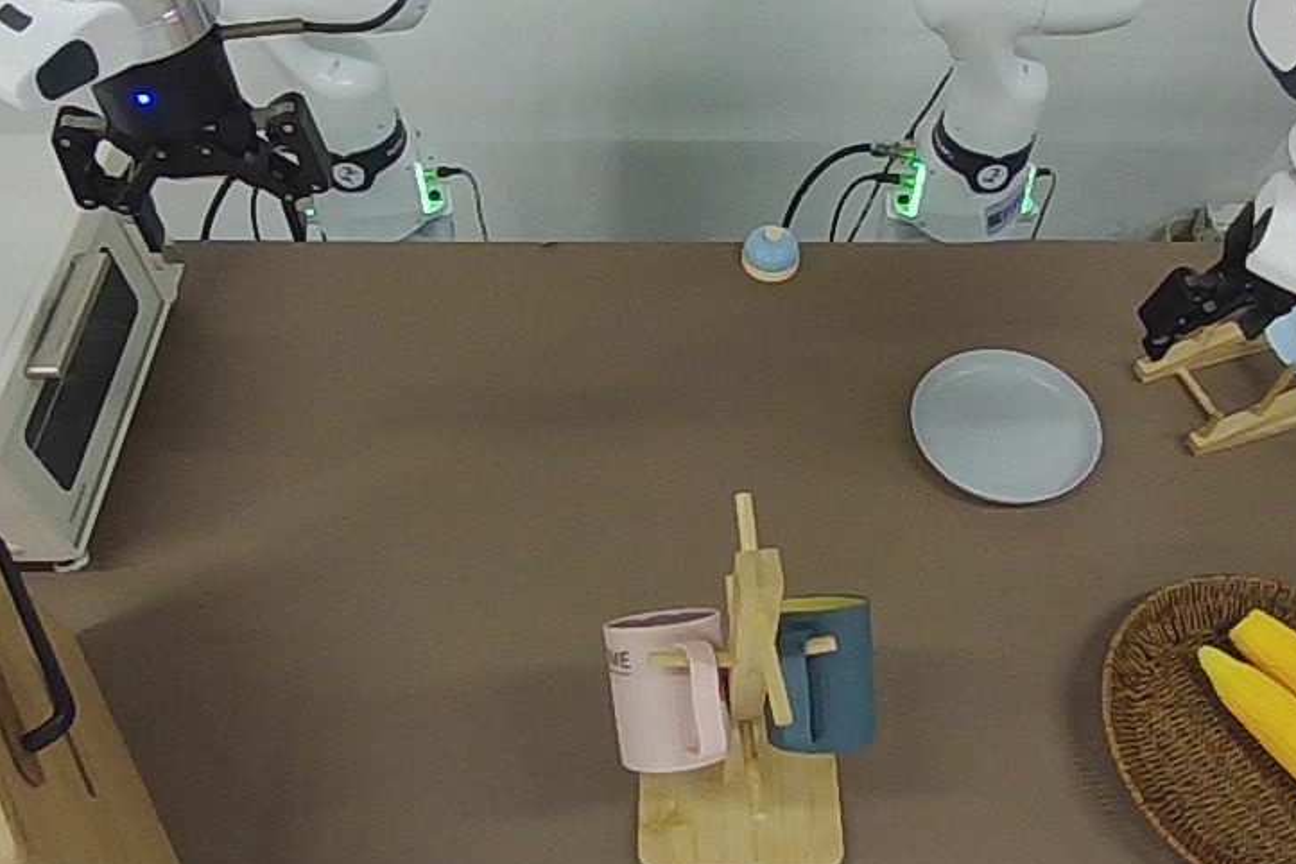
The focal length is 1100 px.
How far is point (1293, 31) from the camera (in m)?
0.693
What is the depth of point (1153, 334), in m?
0.851
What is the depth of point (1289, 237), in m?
0.715
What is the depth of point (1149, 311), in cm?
85.4
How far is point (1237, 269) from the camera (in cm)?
80.0
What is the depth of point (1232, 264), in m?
0.803
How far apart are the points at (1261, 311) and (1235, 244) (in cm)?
13.0
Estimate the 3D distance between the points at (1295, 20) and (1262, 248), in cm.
14.1
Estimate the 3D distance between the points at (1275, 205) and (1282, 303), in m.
0.156
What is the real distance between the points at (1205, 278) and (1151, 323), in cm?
5.3
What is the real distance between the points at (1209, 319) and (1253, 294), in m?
0.035
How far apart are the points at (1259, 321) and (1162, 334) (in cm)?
12.0
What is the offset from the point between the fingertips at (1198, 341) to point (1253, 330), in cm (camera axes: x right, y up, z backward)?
4.4, 0.9, 0.4
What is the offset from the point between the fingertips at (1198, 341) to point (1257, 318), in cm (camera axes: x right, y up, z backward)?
4.2, 1.8, 1.3
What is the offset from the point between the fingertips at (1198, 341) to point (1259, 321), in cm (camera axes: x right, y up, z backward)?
4.5, 1.5, 1.2
